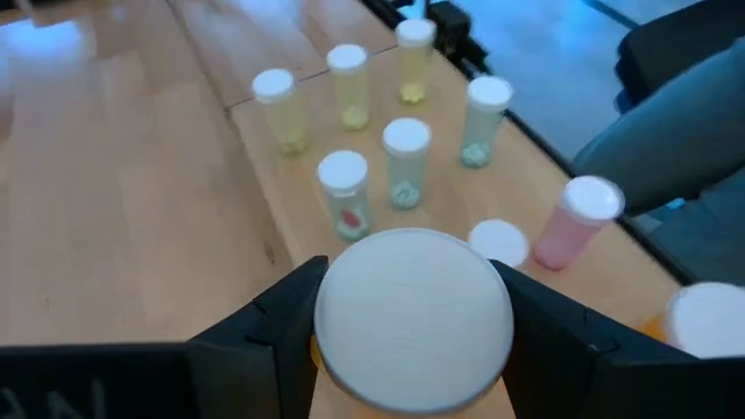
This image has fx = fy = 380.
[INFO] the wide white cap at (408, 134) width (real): 3 centimetres
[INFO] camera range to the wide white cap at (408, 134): 21 centimetres
